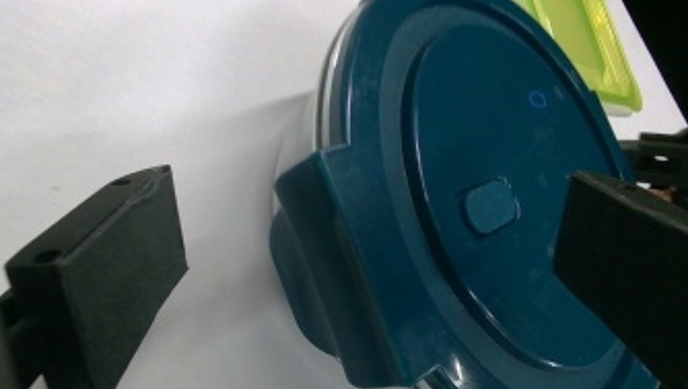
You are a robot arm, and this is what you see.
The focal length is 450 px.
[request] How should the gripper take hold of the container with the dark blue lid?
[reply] Line the jaws up on opposite sides of it and close them gently, keeping it level and avoiding pulling on the lid's clips.
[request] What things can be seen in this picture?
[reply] A container with a dark teal-blue clip-on lid, part of a bright yellow-green plastic item, a white surface and the black gripper jaws.
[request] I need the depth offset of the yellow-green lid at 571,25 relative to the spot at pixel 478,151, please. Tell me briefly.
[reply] Looks like 5.4 inches.
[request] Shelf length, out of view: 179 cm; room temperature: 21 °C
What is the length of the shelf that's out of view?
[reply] The shelf is listed as 179 cm long.
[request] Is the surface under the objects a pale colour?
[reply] Yes, the surface is white or very light grey.
